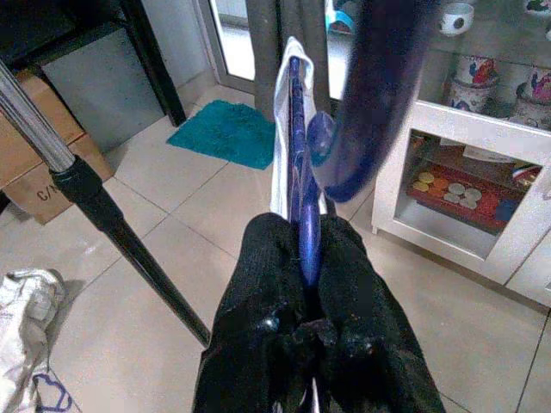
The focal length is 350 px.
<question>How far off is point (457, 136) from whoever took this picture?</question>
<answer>61.9 cm from the camera.</answer>
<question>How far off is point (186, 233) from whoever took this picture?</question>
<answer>112.7 cm from the camera.</answer>
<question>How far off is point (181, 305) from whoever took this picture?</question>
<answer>47.4 cm from the camera.</answer>
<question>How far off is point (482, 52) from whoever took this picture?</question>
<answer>57.0 cm from the camera.</answer>
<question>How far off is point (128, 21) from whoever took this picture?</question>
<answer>122.5 cm from the camera.</answer>
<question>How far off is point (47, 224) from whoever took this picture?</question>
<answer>129.4 cm from the camera.</answer>
